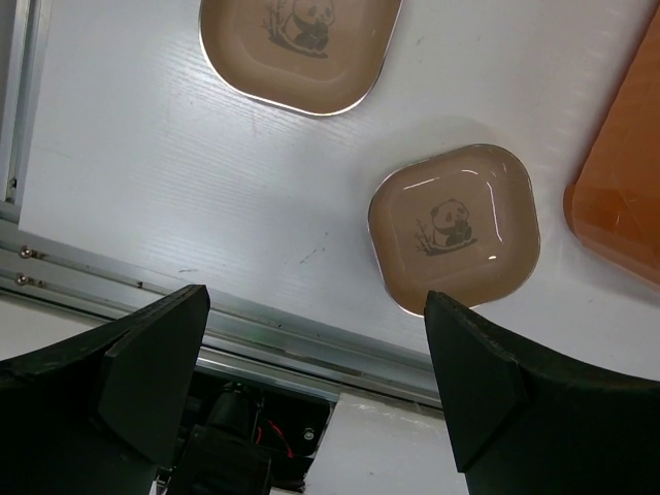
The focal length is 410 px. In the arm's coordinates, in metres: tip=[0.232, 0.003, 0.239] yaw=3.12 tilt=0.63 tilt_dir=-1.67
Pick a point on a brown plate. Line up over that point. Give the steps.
Brown plate: pixel (303, 56)
Going straight down, the gripper lands at: (310, 206)
Offset right in the picture ≈ -0.005 m
Offset up in the picture ≈ 0.127 m
Picture right, in the arm's axes = (cos(yaw), sin(yaw)) = (cos(3.12), sin(3.12)) = (-1.000, 0.022)
Picture up, in the arm's axes = (-sin(yaw), cos(yaw)) = (-0.022, -1.000)
Move = offset right · picture right + offset up · picture up = -0.005 · (-1.000, 0.022) + 0.127 · (-0.022, -1.000) = (0.002, -0.127) m
New position = tip + move = (0.232, 0.003) + (0.002, -0.127) = (0.234, -0.124) m
Length of the move = √(0.002² + (-0.127)²) = 0.127 m
Lined up already (within 0.02 m)? 0.127 ≥ 0.02, so no
